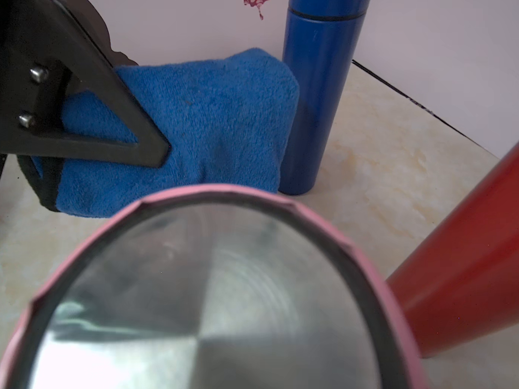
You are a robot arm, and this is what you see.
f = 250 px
(1) how far forward must the claw go to be level with the soft blue fleece cloth at 219,106
Answer in a sentence.
Solution: In the gripper's forward direction, the gap from the tips to the soft blue fleece cloth at 219,106 measures 3.4 in.
(2) What move in the plane perpendicular to the gripper's axis makes the tool tip face the soft blue fleece cloth at 219,106 head-on? Answer in a sentence.
Solution: For the TCP to aim directly at the soft blue fleece cloth at 219,106, the required in-plane correction is 0.2 in to the left and 2.9 in up.
